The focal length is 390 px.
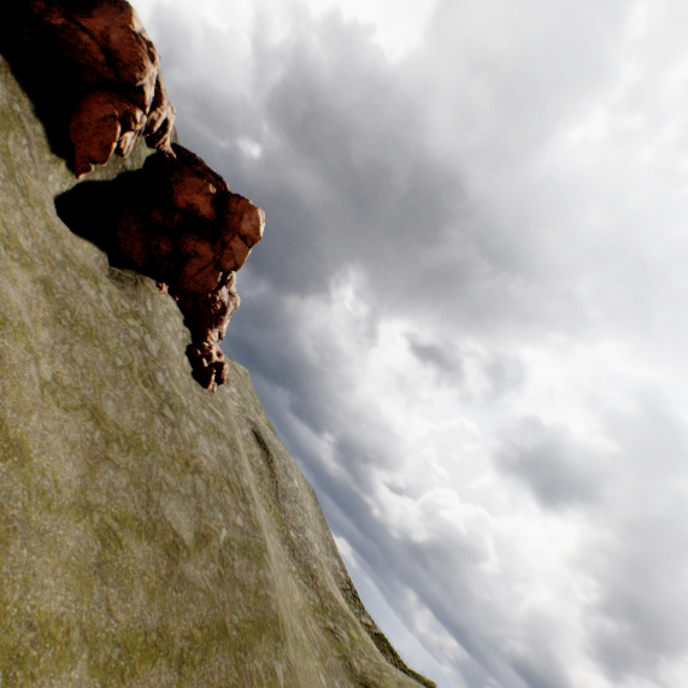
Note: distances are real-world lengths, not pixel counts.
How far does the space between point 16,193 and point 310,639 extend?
28.7m

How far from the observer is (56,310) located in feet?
40.5

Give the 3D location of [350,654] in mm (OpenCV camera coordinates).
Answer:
(331, 23695, 29272)

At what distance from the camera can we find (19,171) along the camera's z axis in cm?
1284

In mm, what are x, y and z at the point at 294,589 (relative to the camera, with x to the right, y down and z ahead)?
(-3800, 18299, 28509)

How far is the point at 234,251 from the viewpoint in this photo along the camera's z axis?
82.5ft

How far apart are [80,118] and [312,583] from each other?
117ft

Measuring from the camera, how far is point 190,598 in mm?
12839

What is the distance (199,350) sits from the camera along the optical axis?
78.9ft

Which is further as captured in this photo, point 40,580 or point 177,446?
point 177,446

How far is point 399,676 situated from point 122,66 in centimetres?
4354

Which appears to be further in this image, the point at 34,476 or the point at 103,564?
the point at 103,564

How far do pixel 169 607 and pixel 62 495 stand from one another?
5142 mm

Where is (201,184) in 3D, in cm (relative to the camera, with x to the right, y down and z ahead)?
(-903, -997, 2404)

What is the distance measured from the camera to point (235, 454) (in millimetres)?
22052

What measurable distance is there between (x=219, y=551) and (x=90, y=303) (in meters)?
11.2

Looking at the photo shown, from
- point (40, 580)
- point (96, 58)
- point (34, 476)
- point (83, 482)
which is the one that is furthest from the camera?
point (96, 58)

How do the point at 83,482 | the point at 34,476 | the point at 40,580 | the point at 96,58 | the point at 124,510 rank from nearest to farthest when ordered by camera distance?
the point at 40,580 < the point at 34,476 < the point at 83,482 < the point at 124,510 < the point at 96,58

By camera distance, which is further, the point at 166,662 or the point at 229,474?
the point at 229,474

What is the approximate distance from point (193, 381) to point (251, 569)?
10189 mm

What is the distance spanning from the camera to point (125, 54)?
52.0ft

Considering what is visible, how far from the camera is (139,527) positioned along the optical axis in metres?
12.2

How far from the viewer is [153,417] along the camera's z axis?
1585cm
